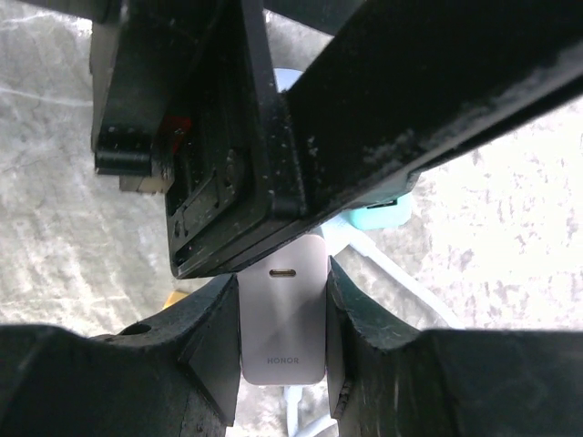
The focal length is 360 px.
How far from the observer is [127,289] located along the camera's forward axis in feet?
0.663

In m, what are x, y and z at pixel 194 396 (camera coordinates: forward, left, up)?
(0.073, 0.021, -0.037)

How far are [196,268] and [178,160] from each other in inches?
1.03

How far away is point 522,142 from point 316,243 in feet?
0.594

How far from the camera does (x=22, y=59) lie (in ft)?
0.566

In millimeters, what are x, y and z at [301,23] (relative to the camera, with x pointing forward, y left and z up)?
(147, -1, 80)

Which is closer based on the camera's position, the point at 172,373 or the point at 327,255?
the point at 172,373

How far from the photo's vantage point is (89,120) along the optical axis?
182 millimetres

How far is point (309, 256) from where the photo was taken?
121 mm

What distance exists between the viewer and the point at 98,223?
193 millimetres

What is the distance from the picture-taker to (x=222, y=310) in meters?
0.096

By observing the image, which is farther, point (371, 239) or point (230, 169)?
point (371, 239)

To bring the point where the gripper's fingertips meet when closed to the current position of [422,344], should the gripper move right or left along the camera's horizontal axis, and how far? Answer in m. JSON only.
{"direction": "right", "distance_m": 0.018}

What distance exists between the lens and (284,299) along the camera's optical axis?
122 millimetres

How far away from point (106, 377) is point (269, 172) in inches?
1.40

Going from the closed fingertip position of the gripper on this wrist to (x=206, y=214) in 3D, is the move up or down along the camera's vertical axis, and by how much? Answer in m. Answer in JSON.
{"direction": "up", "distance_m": 0.019}

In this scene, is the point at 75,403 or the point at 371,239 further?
the point at 371,239

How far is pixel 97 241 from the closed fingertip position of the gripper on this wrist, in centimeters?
11.4

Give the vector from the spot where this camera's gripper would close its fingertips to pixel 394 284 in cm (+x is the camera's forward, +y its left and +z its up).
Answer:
(8.1, -6.7, -2.5)

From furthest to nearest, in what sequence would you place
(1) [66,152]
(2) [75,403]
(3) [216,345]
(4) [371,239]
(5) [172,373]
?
(4) [371,239]
(1) [66,152]
(3) [216,345]
(5) [172,373]
(2) [75,403]

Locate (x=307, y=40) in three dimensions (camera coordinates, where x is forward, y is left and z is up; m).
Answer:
(0.193, -0.005, 0.095)

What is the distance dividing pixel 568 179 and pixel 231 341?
0.246 metres

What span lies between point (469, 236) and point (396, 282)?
0.186ft

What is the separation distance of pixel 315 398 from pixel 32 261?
188 mm

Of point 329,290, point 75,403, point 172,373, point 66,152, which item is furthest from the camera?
point 66,152

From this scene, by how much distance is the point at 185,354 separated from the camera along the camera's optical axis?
0.068 metres

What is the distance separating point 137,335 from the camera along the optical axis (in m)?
0.066
